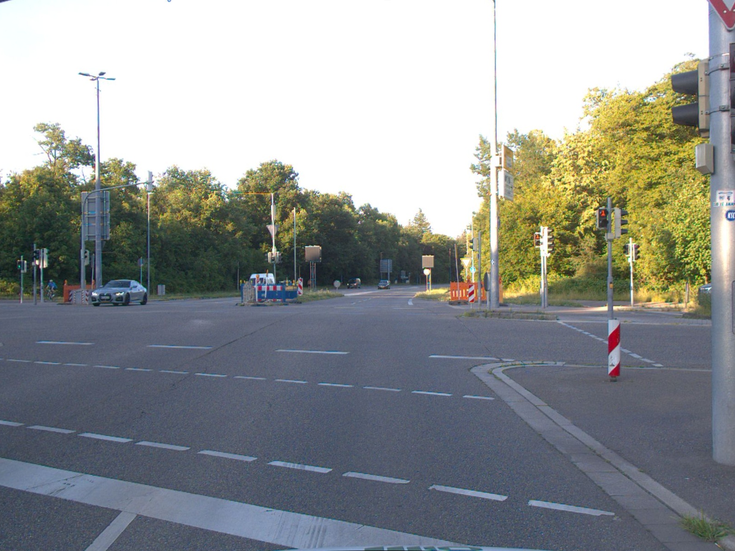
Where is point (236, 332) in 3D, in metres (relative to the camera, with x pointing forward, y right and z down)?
(18.90, -3.33, 1.37)

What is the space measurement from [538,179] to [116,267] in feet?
142

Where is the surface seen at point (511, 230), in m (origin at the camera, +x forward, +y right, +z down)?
(60.86, 11.87, -3.52)

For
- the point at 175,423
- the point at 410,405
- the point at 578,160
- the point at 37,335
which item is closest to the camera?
the point at 175,423

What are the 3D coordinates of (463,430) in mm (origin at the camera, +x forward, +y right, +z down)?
(7168, 929, 1429)

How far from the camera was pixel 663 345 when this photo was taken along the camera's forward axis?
14403mm

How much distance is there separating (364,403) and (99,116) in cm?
4651

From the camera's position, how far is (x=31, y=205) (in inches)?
2573

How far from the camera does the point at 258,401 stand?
8.73 meters

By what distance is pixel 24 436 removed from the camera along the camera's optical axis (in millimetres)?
6951

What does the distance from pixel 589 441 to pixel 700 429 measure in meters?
1.14

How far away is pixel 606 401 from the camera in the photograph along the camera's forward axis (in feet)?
28.3

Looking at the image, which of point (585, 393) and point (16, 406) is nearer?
point (16, 406)

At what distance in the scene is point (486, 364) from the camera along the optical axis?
12.1 meters

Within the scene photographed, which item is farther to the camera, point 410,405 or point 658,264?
point 658,264

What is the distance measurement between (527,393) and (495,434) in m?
2.45

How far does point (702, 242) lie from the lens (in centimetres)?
4091

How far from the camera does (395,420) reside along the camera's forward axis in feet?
25.3

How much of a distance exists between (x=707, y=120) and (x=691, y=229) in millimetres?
38471

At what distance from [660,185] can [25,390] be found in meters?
47.8

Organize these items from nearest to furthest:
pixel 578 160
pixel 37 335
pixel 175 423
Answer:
pixel 175 423 < pixel 37 335 < pixel 578 160

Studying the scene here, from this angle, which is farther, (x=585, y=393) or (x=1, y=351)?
(x=1, y=351)

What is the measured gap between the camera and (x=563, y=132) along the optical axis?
218 ft
